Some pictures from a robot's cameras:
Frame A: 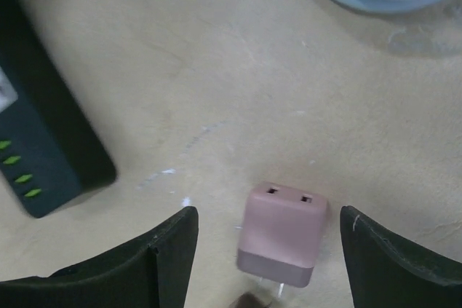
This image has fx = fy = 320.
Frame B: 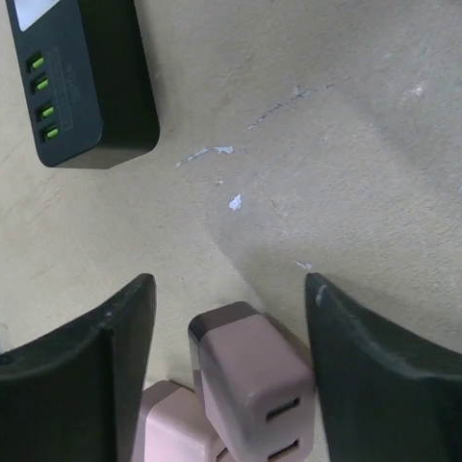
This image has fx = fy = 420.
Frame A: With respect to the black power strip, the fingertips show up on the right side of the frame.
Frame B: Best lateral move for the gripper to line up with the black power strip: left.
